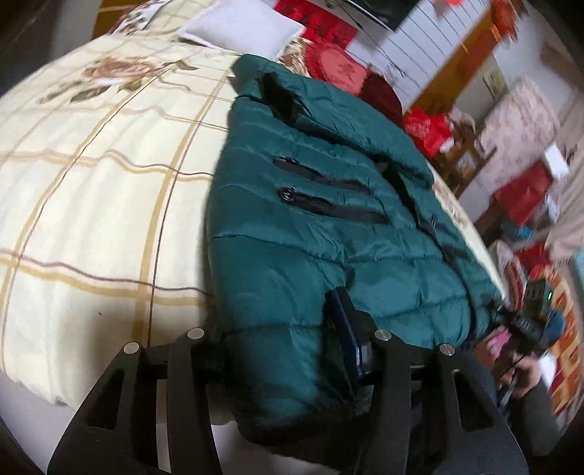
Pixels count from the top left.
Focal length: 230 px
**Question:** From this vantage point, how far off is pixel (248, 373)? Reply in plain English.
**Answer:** Roughly 0.073 m from the viewpoint.

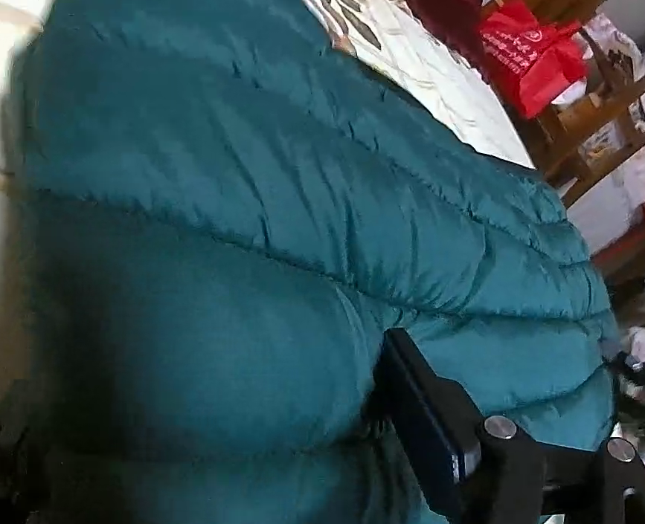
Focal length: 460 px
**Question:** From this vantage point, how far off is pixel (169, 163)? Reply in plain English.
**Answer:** Roughly 0.087 m from the viewpoint.

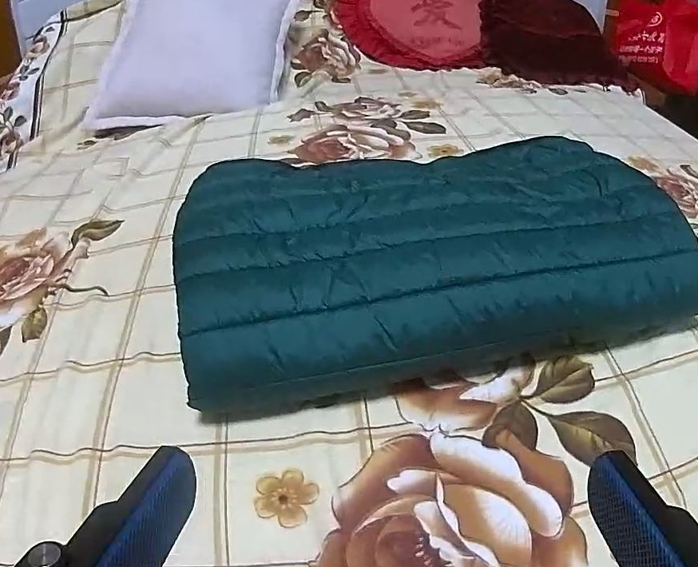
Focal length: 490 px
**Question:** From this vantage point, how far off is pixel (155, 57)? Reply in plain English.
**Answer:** Roughly 0.866 m from the viewpoint.

